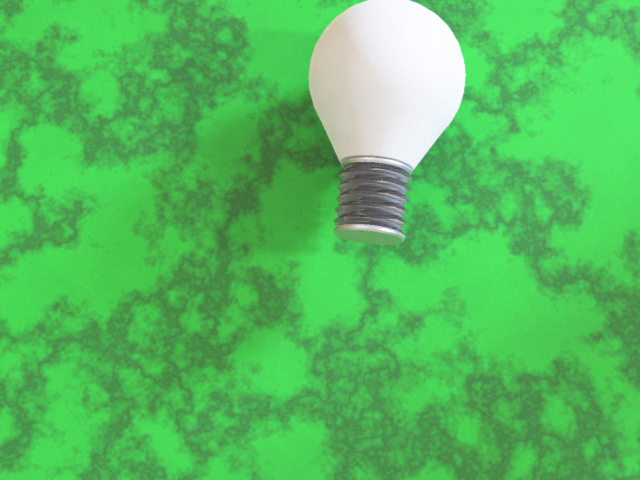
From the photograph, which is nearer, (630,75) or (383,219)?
(383,219)

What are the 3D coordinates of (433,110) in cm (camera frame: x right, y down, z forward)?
(3.9, -4.4, 31.9)

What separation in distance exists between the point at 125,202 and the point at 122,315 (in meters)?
0.043

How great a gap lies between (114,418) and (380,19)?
0.171 meters

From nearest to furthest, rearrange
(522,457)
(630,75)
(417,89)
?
1. (417,89)
2. (522,457)
3. (630,75)

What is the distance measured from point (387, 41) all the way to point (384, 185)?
4.8 centimetres

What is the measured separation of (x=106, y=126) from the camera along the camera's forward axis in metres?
0.364

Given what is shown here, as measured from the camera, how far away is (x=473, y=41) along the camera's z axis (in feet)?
1.216

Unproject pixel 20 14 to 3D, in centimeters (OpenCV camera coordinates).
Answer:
(-11.9, -8.9, 37.3)

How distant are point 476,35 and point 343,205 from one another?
9.9cm

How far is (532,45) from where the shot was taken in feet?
1.215

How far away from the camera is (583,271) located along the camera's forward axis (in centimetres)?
35.3

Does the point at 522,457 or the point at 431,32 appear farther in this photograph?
the point at 522,457

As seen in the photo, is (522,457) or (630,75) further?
(630,75)

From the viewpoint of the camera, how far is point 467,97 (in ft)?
1.201

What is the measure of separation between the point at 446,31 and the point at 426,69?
0.020 meters

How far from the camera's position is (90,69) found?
368mm

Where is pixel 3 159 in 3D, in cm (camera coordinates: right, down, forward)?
(-12.2, -3.1, 36.1)

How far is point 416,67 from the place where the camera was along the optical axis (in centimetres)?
31.2

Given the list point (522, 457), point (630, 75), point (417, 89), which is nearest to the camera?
point (417, 89)

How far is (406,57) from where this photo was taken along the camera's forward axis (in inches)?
12.23

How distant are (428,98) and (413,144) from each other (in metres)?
0.017

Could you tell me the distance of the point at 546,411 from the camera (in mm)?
344
